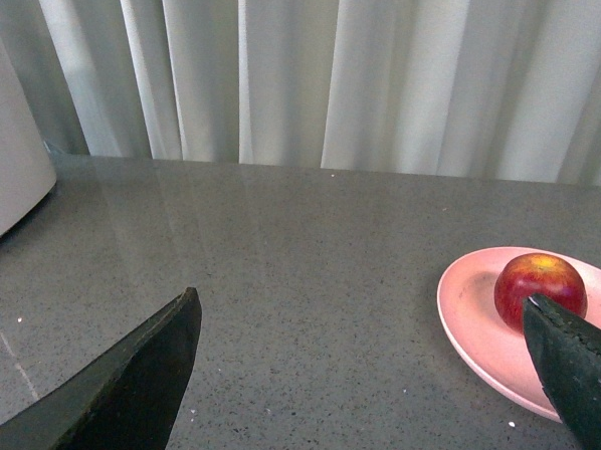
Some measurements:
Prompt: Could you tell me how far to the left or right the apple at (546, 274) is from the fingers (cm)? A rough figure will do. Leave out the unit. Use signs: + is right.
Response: +20

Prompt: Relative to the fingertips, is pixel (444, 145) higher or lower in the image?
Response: higher

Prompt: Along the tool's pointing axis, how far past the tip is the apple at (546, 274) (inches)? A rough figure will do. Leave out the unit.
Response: 9

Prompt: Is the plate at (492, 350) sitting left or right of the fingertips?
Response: right

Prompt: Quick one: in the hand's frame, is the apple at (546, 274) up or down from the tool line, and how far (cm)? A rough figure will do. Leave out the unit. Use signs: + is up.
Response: -16

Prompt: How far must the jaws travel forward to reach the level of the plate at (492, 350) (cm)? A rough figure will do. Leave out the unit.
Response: 19

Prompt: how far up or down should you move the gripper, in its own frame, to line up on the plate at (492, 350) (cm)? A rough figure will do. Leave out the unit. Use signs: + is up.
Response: -23

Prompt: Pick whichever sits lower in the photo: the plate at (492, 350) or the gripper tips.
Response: the plate at (492, 350)

